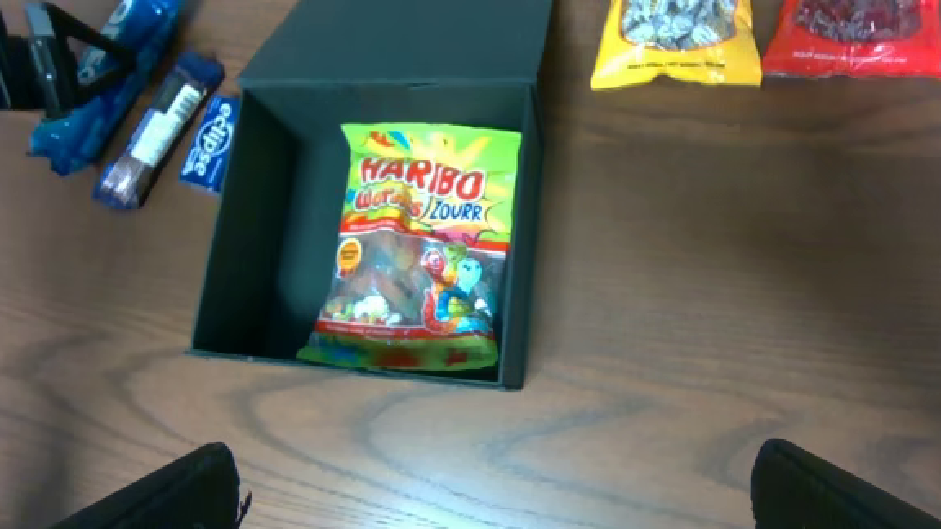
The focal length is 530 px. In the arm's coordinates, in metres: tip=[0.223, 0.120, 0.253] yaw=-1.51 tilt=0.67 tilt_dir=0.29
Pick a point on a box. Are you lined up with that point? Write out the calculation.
Box: at (384, 59)
Where the gripper would land if lowered vertically: (562, 431)
Error right in the picture: about -0.103 m
Error up in the picture: about 0.235 m
Picture right, in the arm's axes = (cos(yaw), sin(yaw)) = (cos(-1.51), sin(-1.51)) = (0.061, -0.998)
Picture up, in the arm's axes = (-sin(yaw), cos(yaw)) = (0.998, 0.061)
Move = error right * picture right + error up * picture up = -0.103 * (0.061, -0.998) + 0.235 * (0.998, 0.061) = (0.228, 0.117) m
New position = tip + move = (0.223, 0.120) + (0.228, 0.117) = (0.451, 0.237) m
Length of the move = sqrt(0.228^2 + 0.117^2) = 0.256 m
Lined up (within 0.02 m)? 0.256 >= 0.02, so no
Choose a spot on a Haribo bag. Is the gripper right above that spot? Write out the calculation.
Haribo bag: at (842, 38)
Where the gripper would land if lowered vertically: (562, 431)
Error right in the picture: about 0.187 m
Error up in the picture: about 0.247 m
Picture right, in the arm's axes = (cos(yaw), sin(yaw)) = (cos(-1.51), sin(-1.51)) = (0.061, -0.998)
Picture up, in the arm's axes = (-sin(yaw), cos(yaw)) = (0.998, 0.061)
Move = error right * picture right + error up * picture up = 0.187 * (0.061, -0.998) + 0.247 * (0.998, 0.061) = (0.258, -0.172) m
New position = tip + move = (0.223, 0.120) + (0.258, -0.172) = (0.481, -0.052) m
Length of the move = sqrt(0.258^2 + (-0.172)^2) = 0.310 m
Lined up (within 0.02 m)? 0.310 >= 0.02, so no
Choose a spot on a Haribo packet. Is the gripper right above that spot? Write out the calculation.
Haribo packet: at (682, 40)
Where the gripper would land if lowered vertically: (562, 431)
Error right in the picture: about 0.090 m
Error up in the picture: about 0.258 m
Picture right, in the arm's axes = (cos(yaw), sin(yaw)) = (cos(-1.51), sin(-1.51)) = (0.061, -0.998)
Picture up, in the arm's axes = (-sin(yaw), cos(yaw)) = (0.998, 0.061)
Move = error right * picture right + error up * picture up = 0.090 * (0.061, -0.998) + 0.258 * (0.998, 0.061) = (0.263, -0.074) m
New position = tip + move = (0.223, 0.120) + (0.263, -0.074) = (0.486, 0.046) m
Length of the move = sqrt(0.263^2 + (-0.074)^2) = 0.273 m
Lined up (within 0.02 m)? 0.273 >= 0.02, so no
